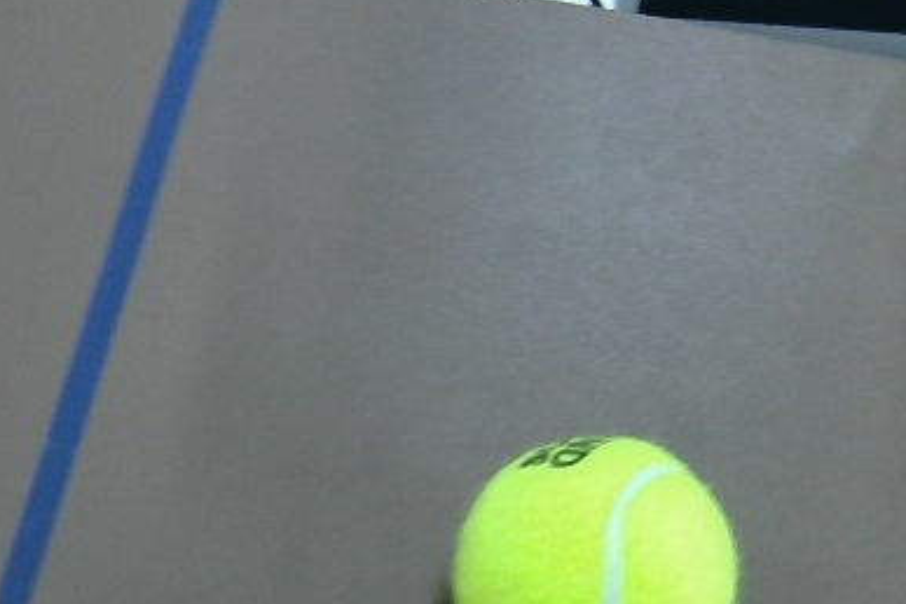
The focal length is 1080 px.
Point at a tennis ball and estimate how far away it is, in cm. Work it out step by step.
Position in the image: (595, 570)
Edge pixels: (453, 574), (736, 574)
Size in the image = 736 − 453 = 283 px
Actual size ≈ 6.4 cm
Distance = focal length × actual size / size in the image = 1080 × 6.4 / 283 = 24.4 cm
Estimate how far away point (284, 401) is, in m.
0.288
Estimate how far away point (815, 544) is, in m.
0.282
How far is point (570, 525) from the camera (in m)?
0.233
